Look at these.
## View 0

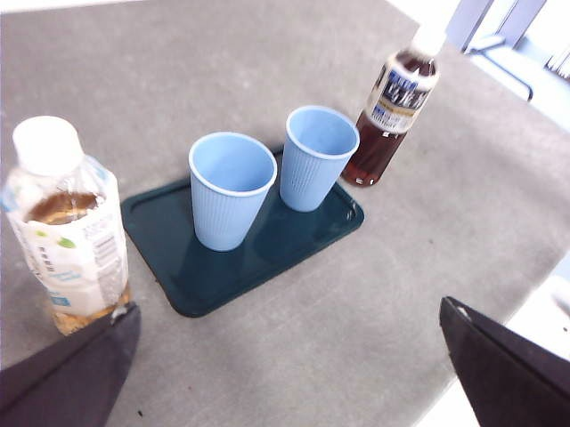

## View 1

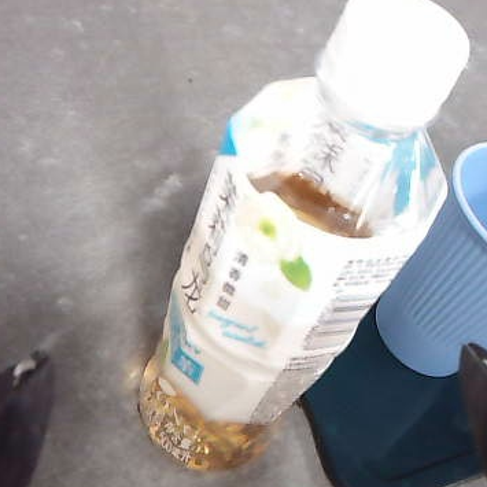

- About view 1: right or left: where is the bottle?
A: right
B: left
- A
